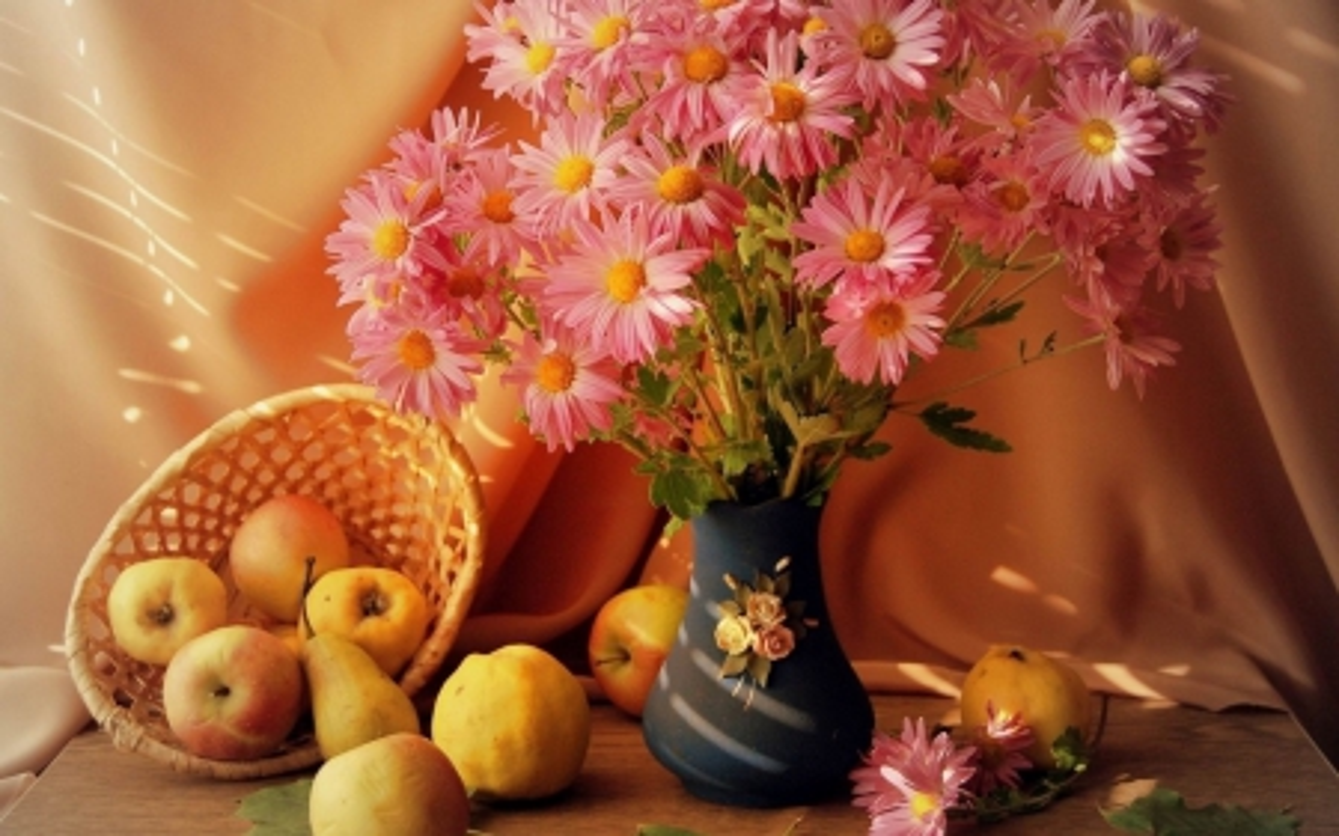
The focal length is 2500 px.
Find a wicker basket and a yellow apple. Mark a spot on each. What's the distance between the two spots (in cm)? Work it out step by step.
Wicker basket: at (239, 474), depth ≈ 136.0 cm
Yellow apple: at (391, 792), depth ≈ 113.6 cm
Offset across the image ≈ 17.6 cm
Depth offset = 136.0 - 113.6 = 22.4 cm
Distance = sqrt(offset across the image^2 + depth offset^2) = sqrt(17.6^2 + 22.4^2) = 28.5 cm
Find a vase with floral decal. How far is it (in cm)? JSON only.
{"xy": [757, 667], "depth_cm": 118.3}
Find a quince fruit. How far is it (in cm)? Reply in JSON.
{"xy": [513, 724], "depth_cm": 121.0}
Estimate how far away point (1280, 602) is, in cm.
139.8
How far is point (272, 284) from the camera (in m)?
1.406
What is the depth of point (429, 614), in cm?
133.7
